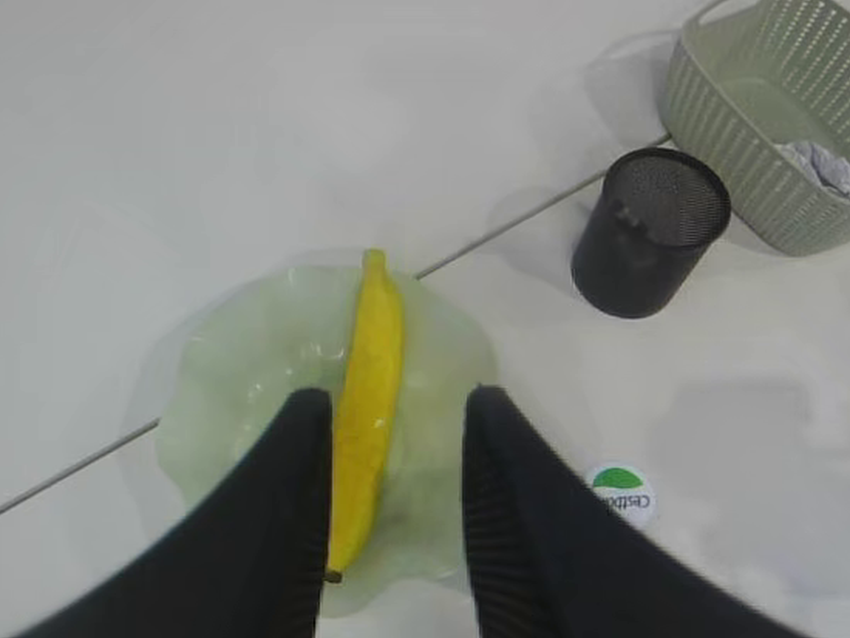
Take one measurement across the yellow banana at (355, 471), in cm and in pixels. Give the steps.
Real span ≈ 18.7 cm
Opposite edges: (337, 581), (389, 276)
Apparent span = √((389 − 337)² + (581 − 276)²) = 309 px
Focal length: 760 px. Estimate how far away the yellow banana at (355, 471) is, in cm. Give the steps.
Distance from the camera = focal length × real span / apparent span = 760 × 18.7 / 309 = 46.0 cm
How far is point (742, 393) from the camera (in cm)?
54.4
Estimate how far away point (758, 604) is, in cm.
47.1
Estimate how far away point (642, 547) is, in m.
0.076
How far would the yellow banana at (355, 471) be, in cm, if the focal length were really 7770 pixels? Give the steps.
Distance from the camera = focal length × real span / apparent span = 7770 × 18.7 / 309 = 470.2 cm
